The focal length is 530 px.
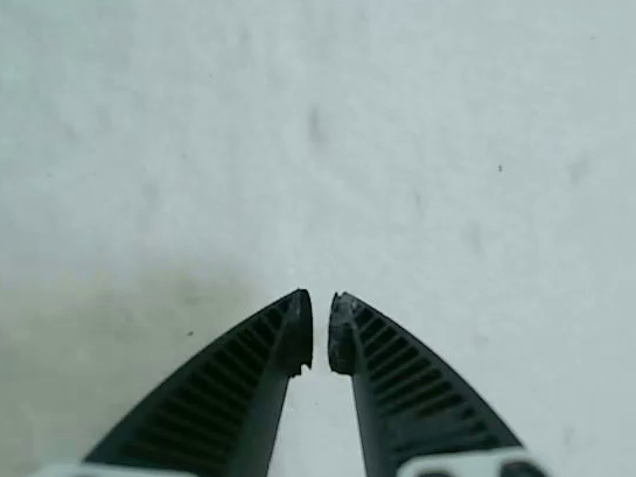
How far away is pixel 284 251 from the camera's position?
0.153 metres

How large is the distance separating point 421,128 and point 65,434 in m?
0.134

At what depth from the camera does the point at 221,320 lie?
0.145 metres

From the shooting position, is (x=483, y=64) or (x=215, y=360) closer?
(x=215, y=360)

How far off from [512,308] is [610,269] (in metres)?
0.045

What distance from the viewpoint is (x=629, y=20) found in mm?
211

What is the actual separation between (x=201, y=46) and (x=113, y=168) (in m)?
0.044

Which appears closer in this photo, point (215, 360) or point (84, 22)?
point (215, 360)

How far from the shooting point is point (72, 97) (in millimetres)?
142

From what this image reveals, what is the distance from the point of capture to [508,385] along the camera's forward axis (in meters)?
0.169

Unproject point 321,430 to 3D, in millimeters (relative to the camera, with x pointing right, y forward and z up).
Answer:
(1, 148, -54)

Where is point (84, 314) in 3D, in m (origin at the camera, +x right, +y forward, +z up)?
(-0.059, 0.135, -0.019)

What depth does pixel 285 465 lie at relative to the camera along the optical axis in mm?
143

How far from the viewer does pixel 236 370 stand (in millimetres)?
103

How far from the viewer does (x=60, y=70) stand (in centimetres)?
14.2

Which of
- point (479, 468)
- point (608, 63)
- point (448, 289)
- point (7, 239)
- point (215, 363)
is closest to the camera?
point (479, 468)

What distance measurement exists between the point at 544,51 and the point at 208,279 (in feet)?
0.483

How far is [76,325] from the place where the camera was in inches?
5.29

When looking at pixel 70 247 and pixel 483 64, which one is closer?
pixel 70 247

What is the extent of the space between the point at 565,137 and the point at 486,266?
6.1 centimetres

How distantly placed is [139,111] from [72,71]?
1.9 cm

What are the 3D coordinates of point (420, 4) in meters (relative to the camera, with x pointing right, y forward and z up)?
(0.035, 0.181, 0.080)

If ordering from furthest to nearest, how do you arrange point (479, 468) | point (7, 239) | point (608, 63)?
1. point (608, 63)
2. point (7, 239)
3. point (479, 468)
